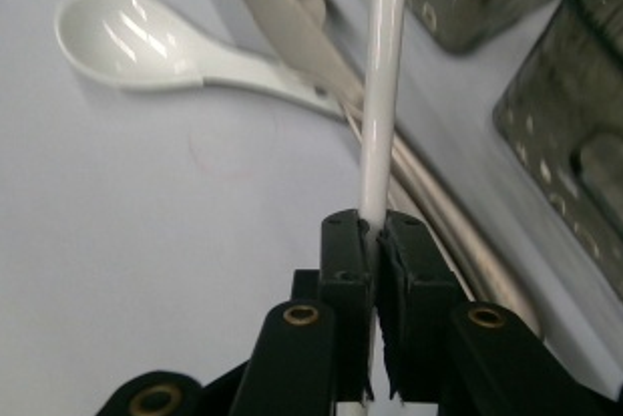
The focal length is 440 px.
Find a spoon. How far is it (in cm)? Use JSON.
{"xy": [131, 45], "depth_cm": 20.0}
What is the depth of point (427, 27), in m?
0.182
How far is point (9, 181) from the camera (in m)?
0.194
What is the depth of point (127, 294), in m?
0.178
